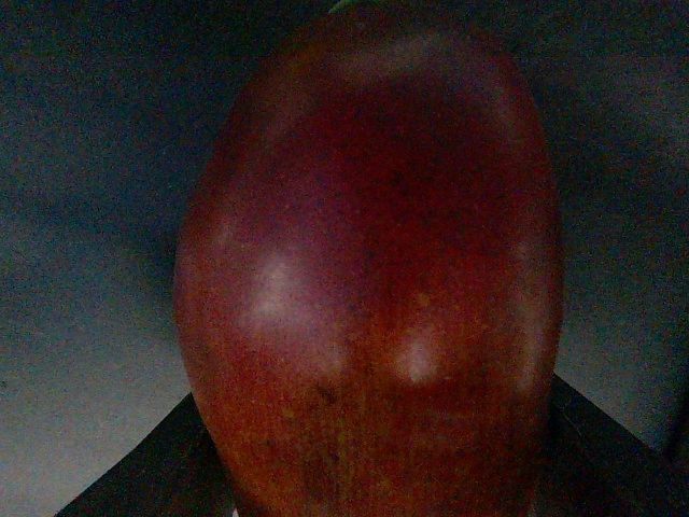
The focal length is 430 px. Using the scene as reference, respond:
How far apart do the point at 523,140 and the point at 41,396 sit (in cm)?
12.8

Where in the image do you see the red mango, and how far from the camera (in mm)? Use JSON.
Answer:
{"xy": [366, 280], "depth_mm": 60}

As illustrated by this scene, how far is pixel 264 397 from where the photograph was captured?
64 millimetres

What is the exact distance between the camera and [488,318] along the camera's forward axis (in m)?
0.06

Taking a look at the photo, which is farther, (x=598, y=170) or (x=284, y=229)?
(x=598, y=170)

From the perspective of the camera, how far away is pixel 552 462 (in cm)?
8.0

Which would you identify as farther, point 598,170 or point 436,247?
point 598,170

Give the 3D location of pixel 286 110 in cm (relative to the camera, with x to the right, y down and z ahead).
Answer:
(-0.9, -2.3, 6.5)

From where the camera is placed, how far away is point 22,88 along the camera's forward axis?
10.3cm

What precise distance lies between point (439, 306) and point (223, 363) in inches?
1.32

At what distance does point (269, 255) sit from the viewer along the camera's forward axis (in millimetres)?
62

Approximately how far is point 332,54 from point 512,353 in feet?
0.17

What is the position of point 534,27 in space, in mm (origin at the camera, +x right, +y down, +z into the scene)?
(55, -69, 124)

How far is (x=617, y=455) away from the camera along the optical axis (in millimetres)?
67

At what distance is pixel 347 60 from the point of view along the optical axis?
65 millimetres

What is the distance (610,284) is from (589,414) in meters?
0.07

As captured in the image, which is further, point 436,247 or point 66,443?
point 66,443

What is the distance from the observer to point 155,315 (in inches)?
4.44
